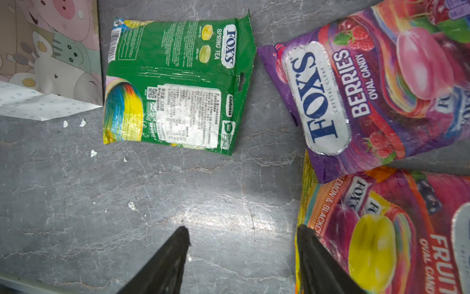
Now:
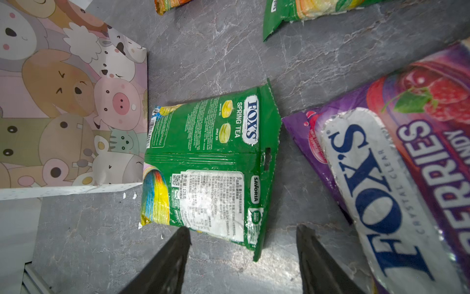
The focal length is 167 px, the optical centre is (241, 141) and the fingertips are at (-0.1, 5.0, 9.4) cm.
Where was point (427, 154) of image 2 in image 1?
[345, 68]
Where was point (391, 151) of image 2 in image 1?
[327, 67]
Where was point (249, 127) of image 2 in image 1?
[227, 53]
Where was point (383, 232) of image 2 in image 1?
[316, 117]
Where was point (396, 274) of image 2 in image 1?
[320, 140]
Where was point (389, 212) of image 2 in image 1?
[321, 104]
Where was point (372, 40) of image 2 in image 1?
out of view
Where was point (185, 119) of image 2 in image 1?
[161, 35]
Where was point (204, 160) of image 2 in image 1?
[183, 76]
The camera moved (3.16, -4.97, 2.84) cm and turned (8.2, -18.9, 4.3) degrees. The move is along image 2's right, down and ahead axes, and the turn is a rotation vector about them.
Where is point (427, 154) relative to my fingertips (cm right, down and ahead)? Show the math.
Match in image 1: (345, 68)
Lens distortion: small, but non-square pixels can throw off triangulation
Depth by eye ≈ 7.6 cm
Right of the camera = (x − centre x) × depth ÷ focal length = (427 − 241) × 7.6 ÷ 167 = 8.5 cm
Down from the camera = (y − centre y) × depth ÷ focal length = (154 − 141) × 7.6 ÷ 167 = 0.6 cm
From the fingertips = (right, down, depth) − fingertips = (8.5, 0.6, 7.6) − (-0.1, 5.0, 9.4) = (8.6, -4.4, -1.8) cm
Between the fingers? no
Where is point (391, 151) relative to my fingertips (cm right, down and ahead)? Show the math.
Match in image 1: (327, 67)
Lens distortion: small, but non-square pixels can throw off triangulation
Depth by eye ≈ 8.5 cm
Right of the camera = (x − centre x) × depth ÷ focal length = (391 − 241) × 8.5 ÷ 167 = 7.6 cm
Down from the camera = (y − centre y) × depth ÷ focal length = (151 − 141) × 8.5 ÷ 167 = 0.5 cm
From the fingertips = (right, down, depth) − fingertips = (7.6, 0.5, 8.5) − (-0.1, 5.0, 9.4) = (7.7, -4.5, -0.9) cm
Between the fingers? no
